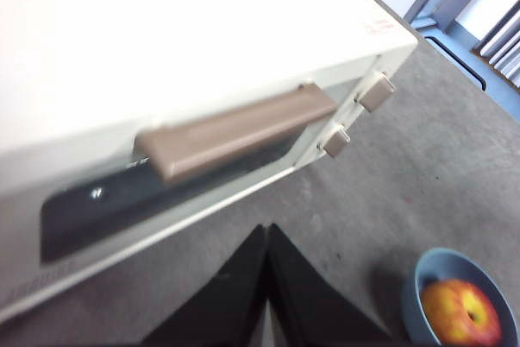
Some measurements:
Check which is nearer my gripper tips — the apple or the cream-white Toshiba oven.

cream-white Toshiba oven

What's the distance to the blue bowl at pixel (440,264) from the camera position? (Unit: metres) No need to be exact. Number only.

0.43

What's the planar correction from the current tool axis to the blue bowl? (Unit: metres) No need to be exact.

0.19 to the right, 0.20 down

